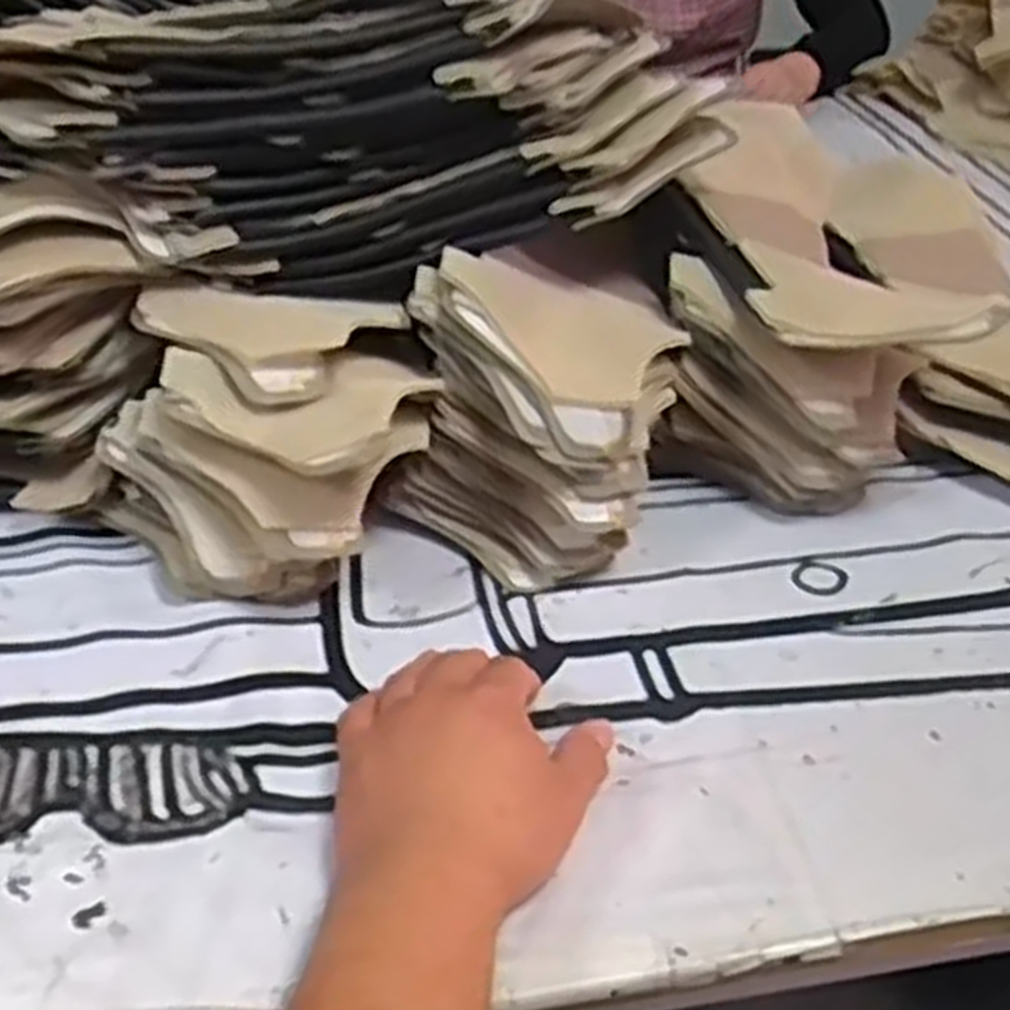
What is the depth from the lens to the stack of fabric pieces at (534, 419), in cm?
68.9
